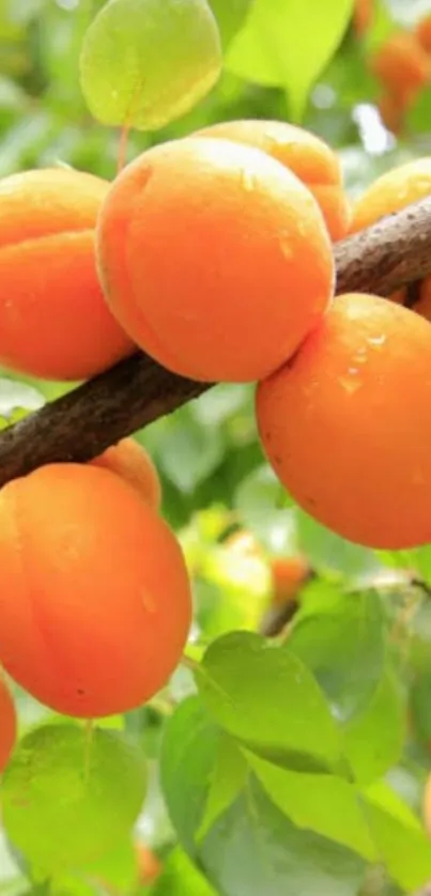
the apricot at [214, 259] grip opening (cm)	4.6
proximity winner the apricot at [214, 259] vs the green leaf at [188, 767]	apricot
